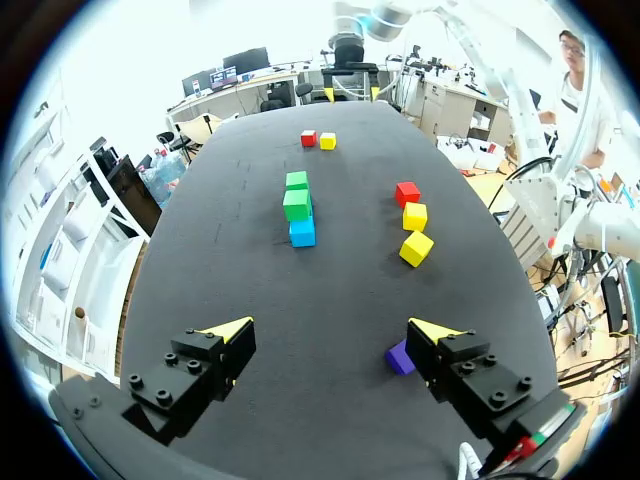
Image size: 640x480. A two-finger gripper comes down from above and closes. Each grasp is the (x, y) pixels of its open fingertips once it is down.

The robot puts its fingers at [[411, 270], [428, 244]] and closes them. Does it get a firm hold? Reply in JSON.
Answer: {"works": true}

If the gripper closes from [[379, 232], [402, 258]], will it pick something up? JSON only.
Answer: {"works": false, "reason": "finger_hits_object"}

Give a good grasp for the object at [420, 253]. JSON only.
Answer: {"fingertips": [[399, 244], [428, 261]]}

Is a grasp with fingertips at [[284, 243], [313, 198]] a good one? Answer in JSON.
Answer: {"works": true}

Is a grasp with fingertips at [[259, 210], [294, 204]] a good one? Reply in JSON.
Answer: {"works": false, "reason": "finger_hits_object"}

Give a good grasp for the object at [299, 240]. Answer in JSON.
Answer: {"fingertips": [[280, 222], [319, 216]]}

